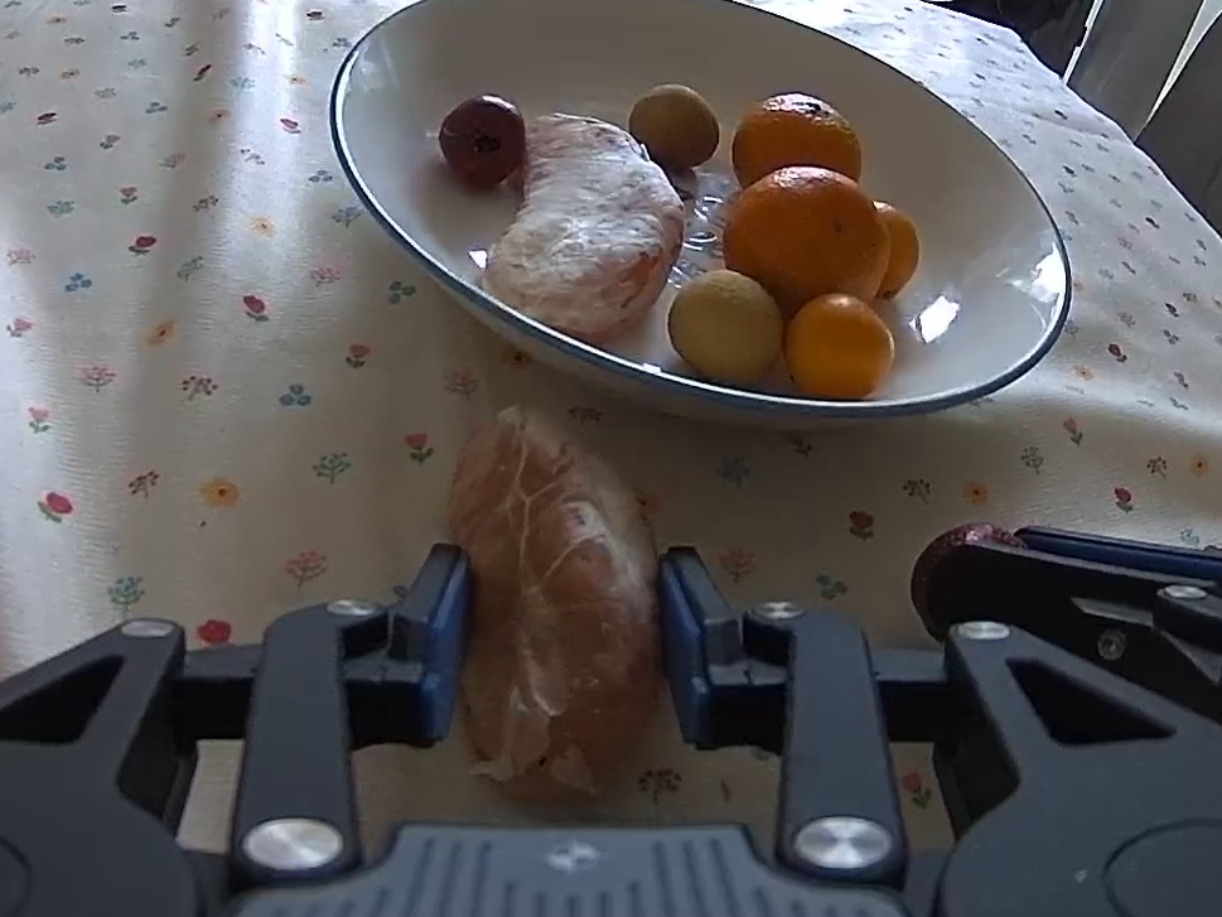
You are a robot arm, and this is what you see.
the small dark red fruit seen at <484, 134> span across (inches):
1.0
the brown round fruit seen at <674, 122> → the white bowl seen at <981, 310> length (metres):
0.109
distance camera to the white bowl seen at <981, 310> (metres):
0.239
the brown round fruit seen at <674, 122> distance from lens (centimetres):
28.2
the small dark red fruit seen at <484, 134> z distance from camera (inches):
10.0
